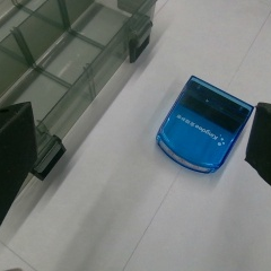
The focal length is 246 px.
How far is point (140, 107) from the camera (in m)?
0.195
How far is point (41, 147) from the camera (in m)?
0.145
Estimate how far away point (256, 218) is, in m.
0.163
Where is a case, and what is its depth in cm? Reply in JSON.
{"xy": [203, 125], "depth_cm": 16.7}
